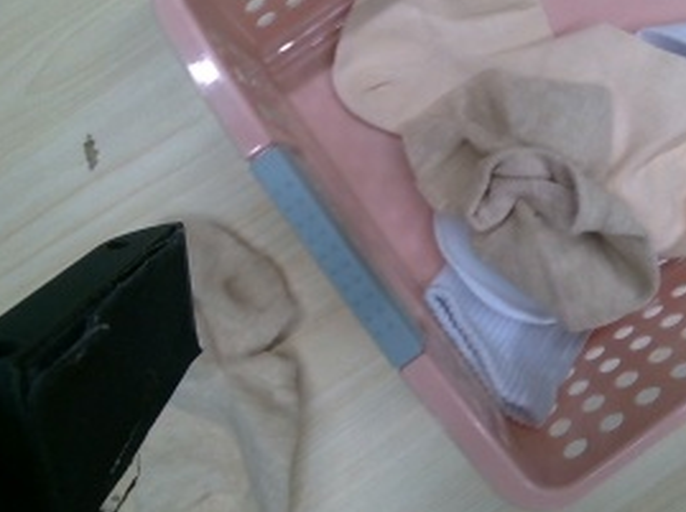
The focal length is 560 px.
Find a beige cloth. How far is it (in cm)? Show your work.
Location: (506, 143)
Opposite edges: (493, 72), (564, 322)
Span in the image = √((564 - 493)² + (322 - 72)²) = 260 px
Real span ≈ 10.5 cm
Distance from the camera = focal length · real span / span in the image = 560 · 10.5 / 260 = 22.6 cm
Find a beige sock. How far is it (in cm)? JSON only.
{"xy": [432, 24], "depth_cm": 24.5}
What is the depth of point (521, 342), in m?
0.236
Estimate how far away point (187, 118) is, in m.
0.254
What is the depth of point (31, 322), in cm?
6.1
